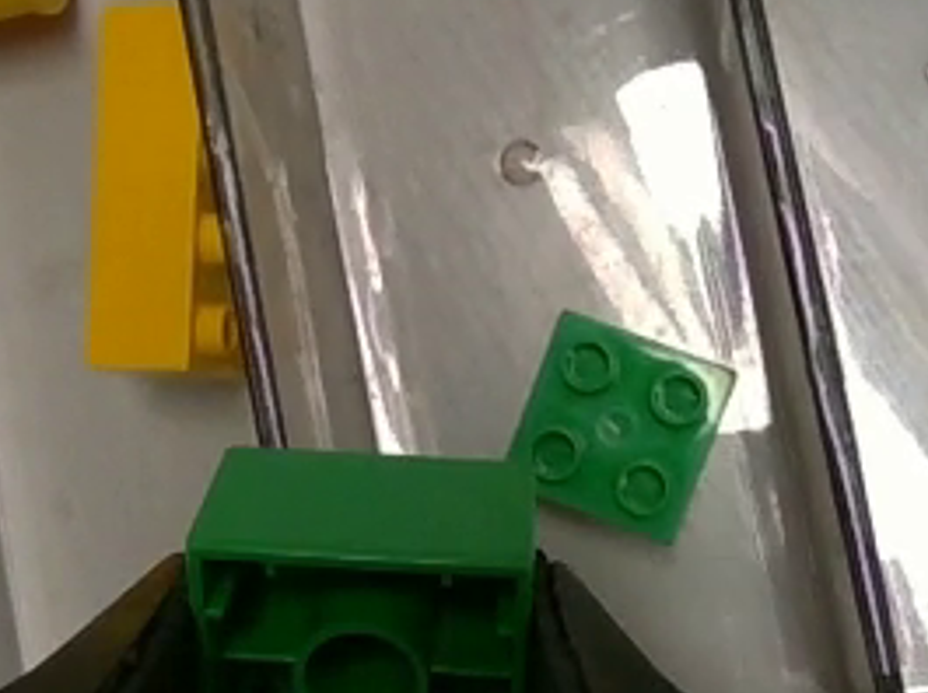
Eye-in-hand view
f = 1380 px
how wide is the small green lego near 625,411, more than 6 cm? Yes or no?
no
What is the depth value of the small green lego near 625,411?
229 mm, roughly.
